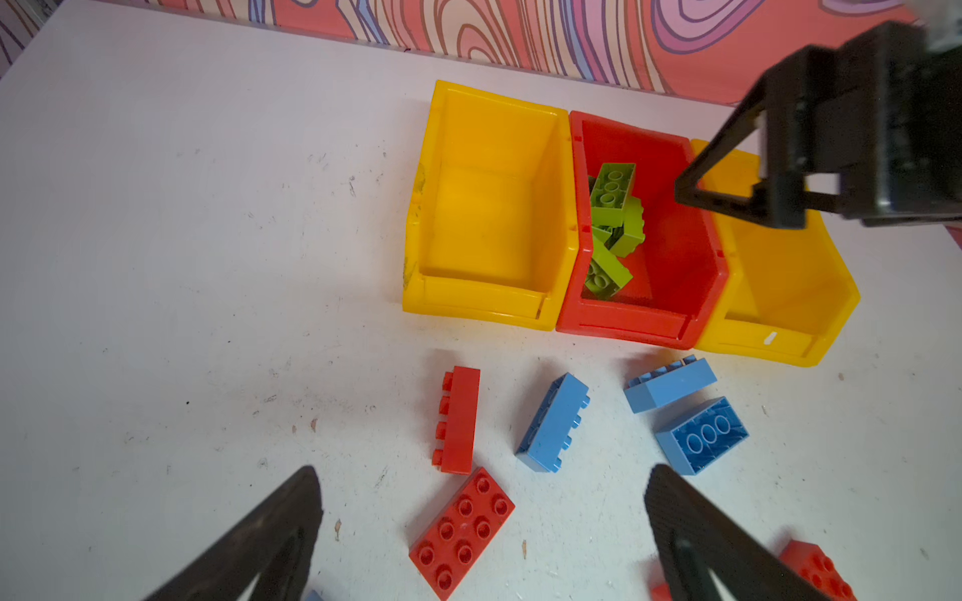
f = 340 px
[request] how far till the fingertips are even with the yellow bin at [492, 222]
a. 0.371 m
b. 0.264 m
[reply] b. 0.264 m
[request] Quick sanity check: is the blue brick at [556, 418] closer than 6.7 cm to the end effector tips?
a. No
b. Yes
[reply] a. No
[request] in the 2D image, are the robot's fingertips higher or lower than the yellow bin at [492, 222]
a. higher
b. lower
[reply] b. lower
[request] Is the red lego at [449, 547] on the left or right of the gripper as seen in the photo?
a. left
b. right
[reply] a. left
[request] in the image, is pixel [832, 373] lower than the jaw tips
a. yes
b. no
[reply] b. no
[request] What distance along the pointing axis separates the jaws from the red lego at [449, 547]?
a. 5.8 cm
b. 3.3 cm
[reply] a. 5.8 cm
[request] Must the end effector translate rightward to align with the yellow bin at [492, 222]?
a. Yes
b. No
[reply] a. Yes
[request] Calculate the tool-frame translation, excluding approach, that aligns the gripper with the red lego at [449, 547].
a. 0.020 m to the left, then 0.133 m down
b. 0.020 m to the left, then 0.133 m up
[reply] a. 0.020 m to the left, then 0.133 m down
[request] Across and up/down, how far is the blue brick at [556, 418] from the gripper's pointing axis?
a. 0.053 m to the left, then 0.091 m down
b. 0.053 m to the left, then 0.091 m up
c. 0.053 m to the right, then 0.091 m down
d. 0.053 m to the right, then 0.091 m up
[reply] c. 0.053 m to the right, then 0.091 m down
